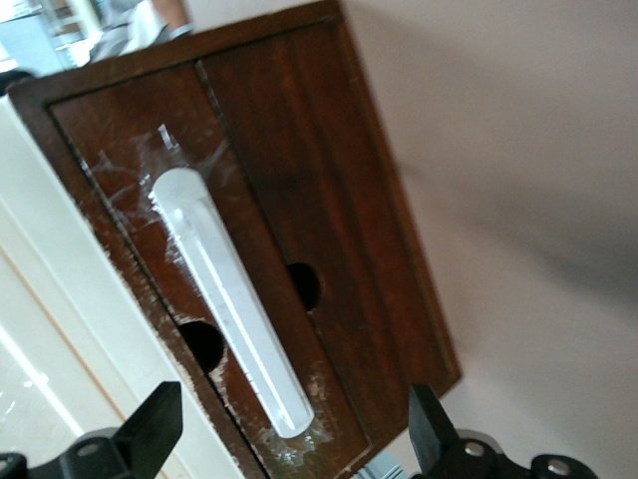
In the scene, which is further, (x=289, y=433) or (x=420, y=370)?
(x=420, y=370)

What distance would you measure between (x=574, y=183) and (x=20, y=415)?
33.3cm

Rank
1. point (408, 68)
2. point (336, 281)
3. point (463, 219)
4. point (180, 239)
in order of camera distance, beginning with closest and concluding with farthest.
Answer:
point (180, 239), point (408, 68), point (463, 219), point (336, 281)

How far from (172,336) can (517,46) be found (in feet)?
0.848

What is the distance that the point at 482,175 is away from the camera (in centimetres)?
25.2

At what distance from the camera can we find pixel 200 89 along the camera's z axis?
0.785 feet

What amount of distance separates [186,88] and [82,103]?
58 mm

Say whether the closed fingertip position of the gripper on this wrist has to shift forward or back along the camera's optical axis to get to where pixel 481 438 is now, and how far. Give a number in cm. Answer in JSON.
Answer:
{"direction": "back", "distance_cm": 5.5}

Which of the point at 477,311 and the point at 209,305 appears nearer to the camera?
the point at 209,305

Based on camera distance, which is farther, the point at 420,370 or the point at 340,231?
the point at 420,370

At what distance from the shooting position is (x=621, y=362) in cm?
23.3

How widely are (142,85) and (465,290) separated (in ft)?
0.927

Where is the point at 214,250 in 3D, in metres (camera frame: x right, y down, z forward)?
(-0.067, 0.004, 0.240)

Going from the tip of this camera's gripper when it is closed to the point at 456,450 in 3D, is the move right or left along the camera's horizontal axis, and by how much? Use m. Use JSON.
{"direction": "right", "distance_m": 0.049}

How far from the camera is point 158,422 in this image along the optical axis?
123 millimetres

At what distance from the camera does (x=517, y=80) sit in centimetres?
20.1

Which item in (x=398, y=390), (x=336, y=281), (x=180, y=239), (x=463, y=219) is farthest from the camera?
(x=398, y=390)

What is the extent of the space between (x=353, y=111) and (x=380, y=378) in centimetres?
22.7

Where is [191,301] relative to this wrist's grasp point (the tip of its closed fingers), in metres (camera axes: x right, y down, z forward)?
(-0.073, -0.015, 0.089)

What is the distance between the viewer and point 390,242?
0.335m

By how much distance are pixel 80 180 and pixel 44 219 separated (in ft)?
0.093

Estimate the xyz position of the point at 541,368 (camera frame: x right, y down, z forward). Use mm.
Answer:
(169, 95, 296)

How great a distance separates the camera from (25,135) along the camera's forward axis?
0.662ft

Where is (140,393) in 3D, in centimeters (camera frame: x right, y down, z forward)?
(-12.0, 9.8, 25.3)

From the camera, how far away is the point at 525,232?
246 millimetres

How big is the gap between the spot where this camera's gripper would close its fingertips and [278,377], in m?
0.120

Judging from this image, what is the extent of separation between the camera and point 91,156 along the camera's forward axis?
21.4 centimetres
